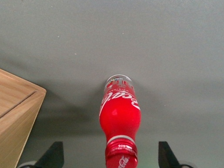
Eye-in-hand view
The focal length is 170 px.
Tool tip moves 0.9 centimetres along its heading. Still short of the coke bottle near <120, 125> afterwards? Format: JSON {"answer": true}
